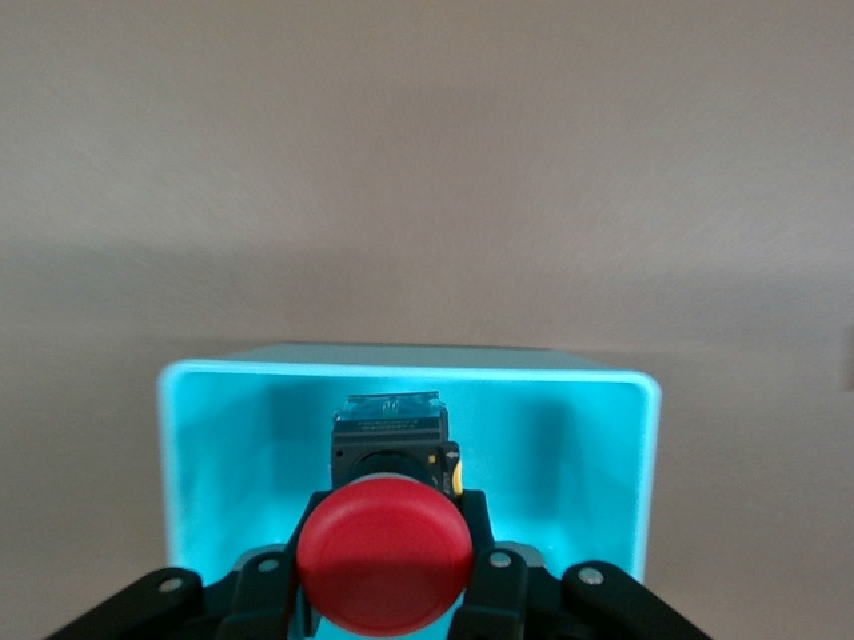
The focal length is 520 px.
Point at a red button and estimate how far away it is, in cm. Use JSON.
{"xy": [383, 552], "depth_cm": 10.6}
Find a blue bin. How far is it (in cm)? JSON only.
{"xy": [553, 427], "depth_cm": 22.0}
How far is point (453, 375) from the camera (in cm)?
15.2
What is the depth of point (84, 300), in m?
0.214
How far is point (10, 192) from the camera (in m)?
0.208
